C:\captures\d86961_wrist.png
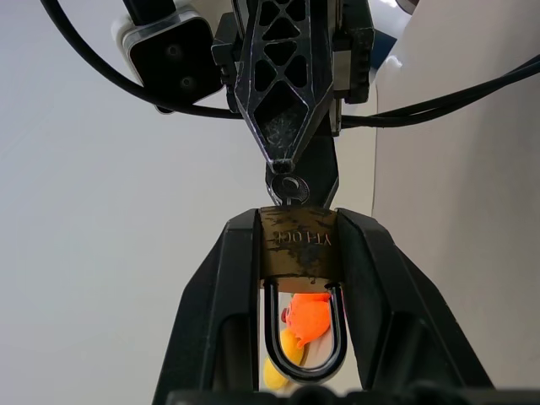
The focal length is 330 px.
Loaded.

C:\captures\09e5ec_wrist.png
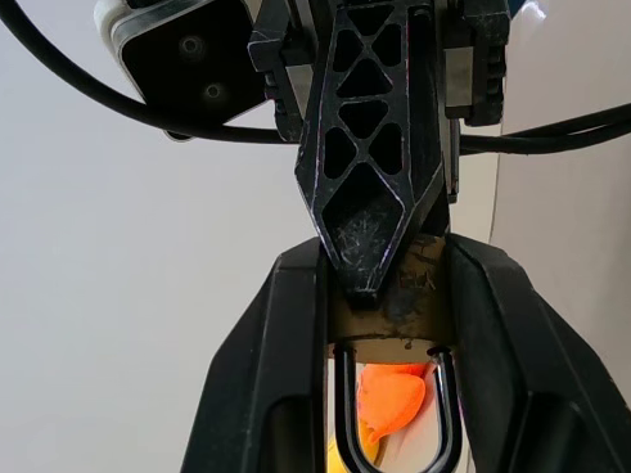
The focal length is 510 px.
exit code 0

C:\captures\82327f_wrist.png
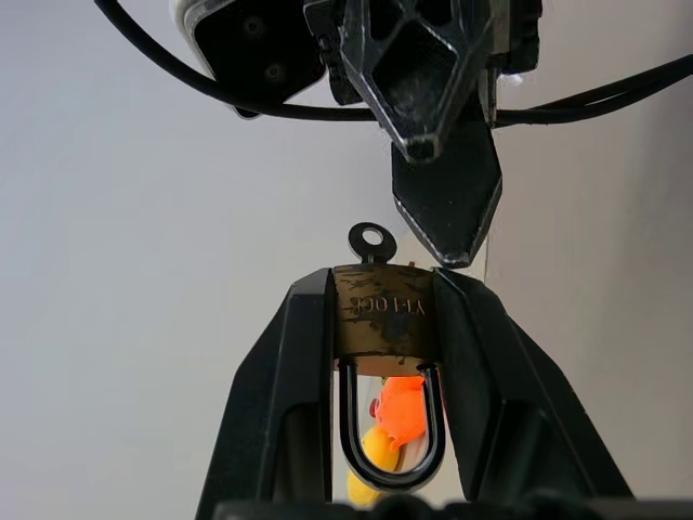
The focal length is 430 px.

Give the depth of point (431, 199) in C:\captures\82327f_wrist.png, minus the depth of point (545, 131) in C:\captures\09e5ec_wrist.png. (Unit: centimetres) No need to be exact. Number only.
-6

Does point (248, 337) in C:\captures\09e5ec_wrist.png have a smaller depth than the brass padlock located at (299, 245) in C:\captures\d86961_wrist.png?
Yep.

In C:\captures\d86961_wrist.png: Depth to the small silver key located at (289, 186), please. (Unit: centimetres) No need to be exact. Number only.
10

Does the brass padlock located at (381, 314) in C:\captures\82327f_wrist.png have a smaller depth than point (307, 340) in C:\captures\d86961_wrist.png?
Yep.

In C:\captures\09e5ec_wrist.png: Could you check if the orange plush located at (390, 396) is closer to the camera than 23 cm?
Nope.

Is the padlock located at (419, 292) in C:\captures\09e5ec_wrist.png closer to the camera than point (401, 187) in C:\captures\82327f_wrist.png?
Yep.

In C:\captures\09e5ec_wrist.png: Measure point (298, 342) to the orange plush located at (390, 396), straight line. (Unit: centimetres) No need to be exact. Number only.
40

